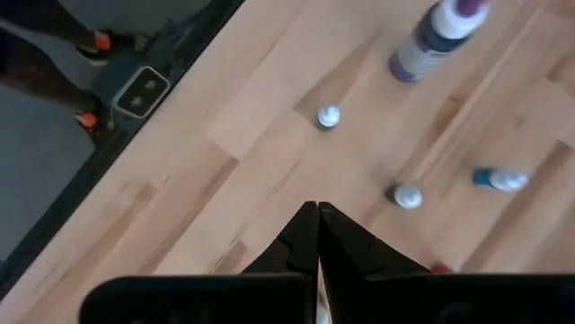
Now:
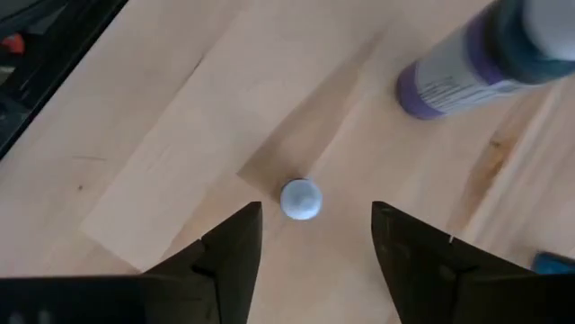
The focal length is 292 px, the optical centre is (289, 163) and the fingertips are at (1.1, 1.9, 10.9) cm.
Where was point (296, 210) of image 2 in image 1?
[324, 118]
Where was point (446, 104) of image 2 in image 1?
[412, 69]
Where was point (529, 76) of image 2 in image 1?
[440, 47]
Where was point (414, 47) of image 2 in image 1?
[399, 35]
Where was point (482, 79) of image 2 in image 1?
[423, 51]
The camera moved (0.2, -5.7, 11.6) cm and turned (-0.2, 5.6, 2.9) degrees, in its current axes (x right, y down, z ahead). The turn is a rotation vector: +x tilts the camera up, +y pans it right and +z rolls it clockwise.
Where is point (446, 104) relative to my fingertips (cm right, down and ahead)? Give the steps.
Match in image 1: (412, 69)
Lens distortion: small
Without the rotation = (412, 69) rotated by (0.2, -5.6, -2.9) degrees = (375, 66)
Disparity in x = 375 - 446 = -71 px
Pixels from centre = 375 - 289 = 86 px
Depth = (focal length × move right - pixels from centre × move ahead) / disparity = (292 × 0.2 - 86 × 11.6) / (-71) = (58.4 - 997.6) / (-71) = -939.2 / (-71) = 13.2 cm
Right of the camera = (x - centre x) × depth / focal length = (446 - 289) × 13.2 / 292 = 7.1 cm
Down from the camera = (y - centre y) × depth / focal length = (104 - 163) × 13.2 / 292 = -2.7 cm
From the fingertips = (right, down, depth) - fingertips = (7.1, -2.7, 13.2) - (1.1, 1.9, 10.9) = (6.0, -4.6, 2.3) cm
Would the fingertips close on that exact spot? no
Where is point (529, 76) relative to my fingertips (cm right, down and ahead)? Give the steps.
Match in image 1: (440, 47)
Lens distortion: small
Without the rotation = (440, 47) rotated by (0.2, -5.6, -2.9) degrees = (400, 44)
Disparity in x = 400 - 529 = -129 px
Pixels from centre = 400 - 289 = 111 px
Depth = (focal length × move right - pixels from centre × move ahead) / disparity = (292 × 0.2 - 111 × 11.6) / (-129) = (58.4 - 1287.6) / (-129) = -1229.2 / (-129) = 9.5 cm
Right of the camera = (x - centre x) × depth / focal length = (529 - 289) × 9.5 / 292 = 7.8 cm
Down from the camera = (y - centre y) × depth / focal length = (76 - 163) × 9.5 / 292 = -2.8 cm
From the fingertips = (right, down, depth) - fingertips = (7.8, -2.8, 9.5) - (1.1, 1.9, 10.9) = (6.7, -4.7, -1.4) cm
Would the fingertips close on that exact spot? no
